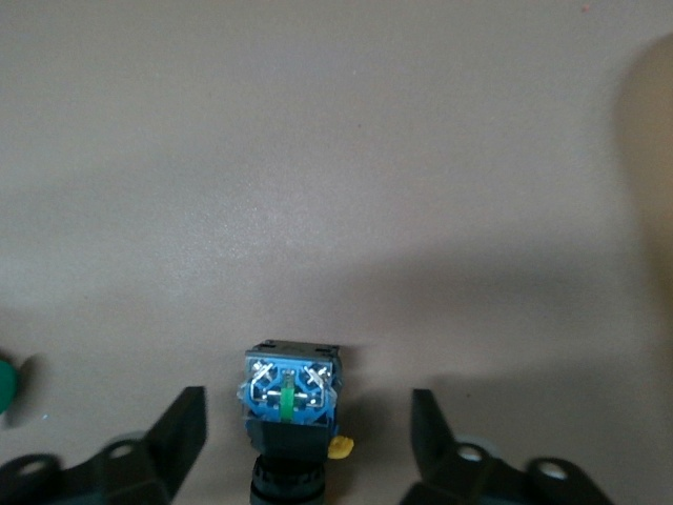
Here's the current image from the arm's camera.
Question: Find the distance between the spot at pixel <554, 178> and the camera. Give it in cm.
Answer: About 16.5 cm from the camera.

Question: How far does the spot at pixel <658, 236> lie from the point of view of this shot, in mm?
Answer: 160 mm from the camera.

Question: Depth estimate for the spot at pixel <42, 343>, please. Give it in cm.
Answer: The spot at pixel <42, 343> sits about 19.3 cm away.

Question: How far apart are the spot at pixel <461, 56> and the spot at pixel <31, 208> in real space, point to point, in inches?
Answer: About 8.3 in, straight-line.

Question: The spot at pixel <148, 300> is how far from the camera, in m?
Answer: About 0.187 m from the camera.

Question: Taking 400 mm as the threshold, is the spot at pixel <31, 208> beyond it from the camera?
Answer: Nope

